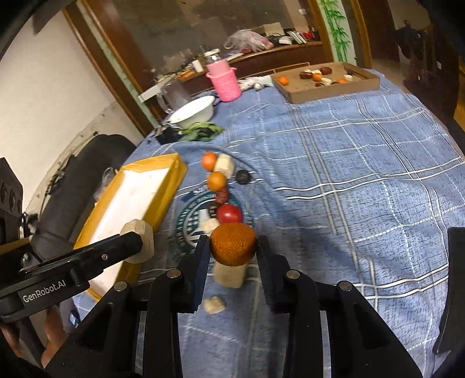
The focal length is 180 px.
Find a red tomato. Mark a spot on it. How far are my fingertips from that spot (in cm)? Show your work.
Where the fingertips would meet: pixel (232, 243), depth ≈ 12.9 cm
Red tomato: pixel (228, 213), depth ≈ 22.4 cm
Forward = object depth − fingertip depth = 22.4 − 12.9 = 9.5 cm
Right of the fingertips ≈ -0.4 cm
Down from the fingertips ≈ -1.2 cm
Total distance = √(forward² + right² + down²) = √(9.5² + (-0.4)² + (-1.2)²) = 9.6 cm
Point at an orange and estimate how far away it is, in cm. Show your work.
Position in the image: (217, 181)
Opposite edges: (207, 186), (224, 175)
Apparent size = √((224 − 207)² + (186 − 175)²) = 20 px
Real size ≈ 3.1 cm
Distance from the camera = focal length × real size ÷ apparent size = 180 × 3.1 ÷ 20 = 27.9 cm
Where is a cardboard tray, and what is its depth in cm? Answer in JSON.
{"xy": [304, 93], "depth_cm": 35.4}
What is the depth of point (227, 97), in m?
0.522
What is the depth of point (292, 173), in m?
0.256
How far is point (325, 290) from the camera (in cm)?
6.5
